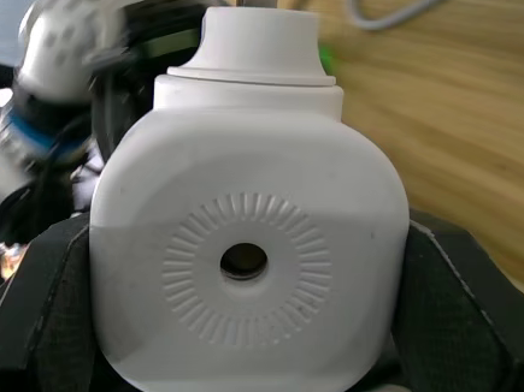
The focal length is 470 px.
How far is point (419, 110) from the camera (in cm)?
32.1
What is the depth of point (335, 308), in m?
0.084
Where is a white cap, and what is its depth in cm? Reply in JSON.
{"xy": [252, 45], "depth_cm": 8.1}
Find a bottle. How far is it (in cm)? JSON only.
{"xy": [249, 219], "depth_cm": 8.0}
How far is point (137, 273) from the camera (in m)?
0.082
